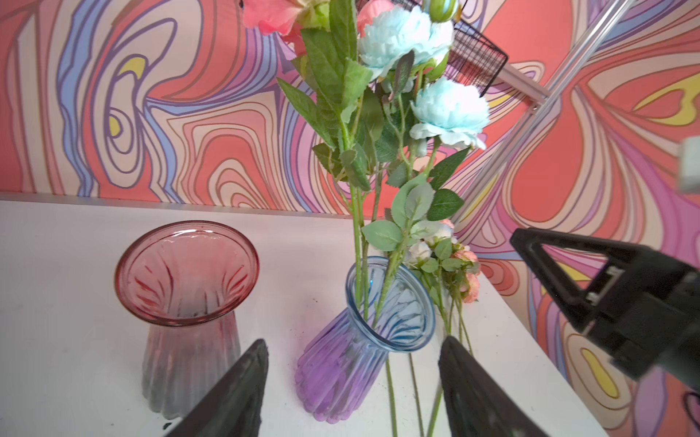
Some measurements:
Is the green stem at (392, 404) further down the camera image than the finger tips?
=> Yes.
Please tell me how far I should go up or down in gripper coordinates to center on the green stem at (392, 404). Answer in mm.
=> In the gripper's frame, the vertical correction needed to align with the green stem at (392, 404) is 339 millimeters down.
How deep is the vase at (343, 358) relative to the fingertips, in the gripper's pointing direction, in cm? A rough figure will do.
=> The vase at (343, 358) is 12 centimeters ahead.
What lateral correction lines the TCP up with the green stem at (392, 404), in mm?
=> Roughly 66 millimeters right for the green stem at (392, 404).
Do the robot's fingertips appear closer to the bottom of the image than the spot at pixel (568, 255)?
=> Yes.
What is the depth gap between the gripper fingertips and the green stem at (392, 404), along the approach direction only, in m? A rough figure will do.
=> Around 0.16 meters to go.
